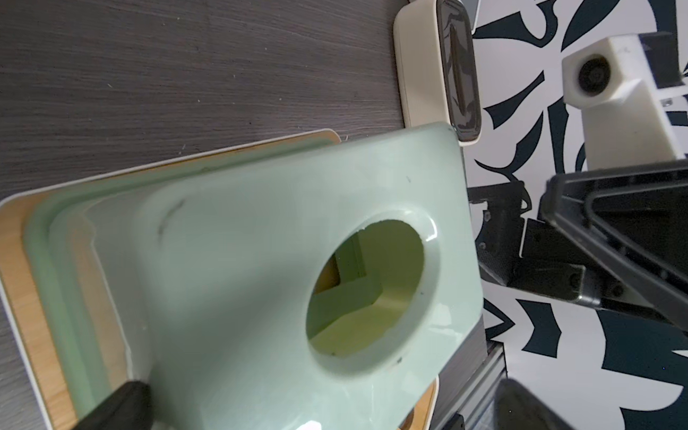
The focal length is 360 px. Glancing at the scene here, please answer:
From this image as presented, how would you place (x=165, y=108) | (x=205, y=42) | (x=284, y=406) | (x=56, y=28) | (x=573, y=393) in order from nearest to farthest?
(x=284, y=406) < (x=56, y=28) < (x=165, y=108) < (x=205, y=42) < (x=573, y=393)

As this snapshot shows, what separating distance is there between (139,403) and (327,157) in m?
0.081

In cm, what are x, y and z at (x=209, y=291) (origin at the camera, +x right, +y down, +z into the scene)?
(-3.1, 1.7, 8.1)

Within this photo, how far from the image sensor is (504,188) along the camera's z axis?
0.814 ft

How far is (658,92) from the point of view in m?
0.192

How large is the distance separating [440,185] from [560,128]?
0.585 m

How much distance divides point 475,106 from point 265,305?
530 millimetres

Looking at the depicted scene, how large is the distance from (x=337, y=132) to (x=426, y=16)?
0.653 feet

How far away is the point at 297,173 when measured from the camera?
101 millimetres

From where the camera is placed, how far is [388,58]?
0.508 metres

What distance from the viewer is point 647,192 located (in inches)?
6.21

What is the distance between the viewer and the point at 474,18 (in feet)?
1.947

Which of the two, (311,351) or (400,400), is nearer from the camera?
(311,351)

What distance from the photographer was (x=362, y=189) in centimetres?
12.9

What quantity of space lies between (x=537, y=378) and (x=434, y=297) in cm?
71.1

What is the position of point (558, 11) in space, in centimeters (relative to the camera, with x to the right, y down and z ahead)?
(35.5, -32.0, 61.8)

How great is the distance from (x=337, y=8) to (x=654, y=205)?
382 millimetres

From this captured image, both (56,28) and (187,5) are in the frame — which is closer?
(56,28)

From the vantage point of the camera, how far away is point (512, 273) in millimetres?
242

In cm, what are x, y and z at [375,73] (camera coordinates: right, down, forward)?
(4.0, -18.0, 48.1)

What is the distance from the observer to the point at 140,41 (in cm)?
25.1

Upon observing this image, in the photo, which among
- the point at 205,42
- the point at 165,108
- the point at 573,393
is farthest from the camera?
the point at 573,393

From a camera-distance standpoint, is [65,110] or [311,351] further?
[65,110]
